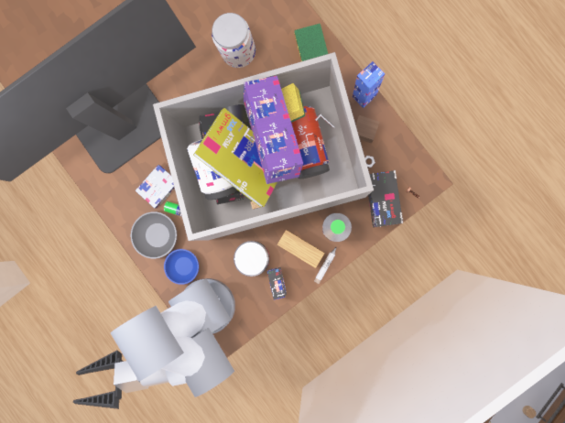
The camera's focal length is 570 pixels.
**Question:** Report the depth value at the bowl @ (153, 234).
a) 143 centimetres
b) 92 centimetres
**Answer:** a

**Question:** Check if the box @ (157, 187) is closer to camera than the spot at pixel (13, 153).
a) Yes
b) No
**Answer:** b

**Question:** Determine whether the spot at pixel (150, 128) is located at a distance greater than 60 centimetres from the camera.
a) Yes
b) No
**Answer:** a

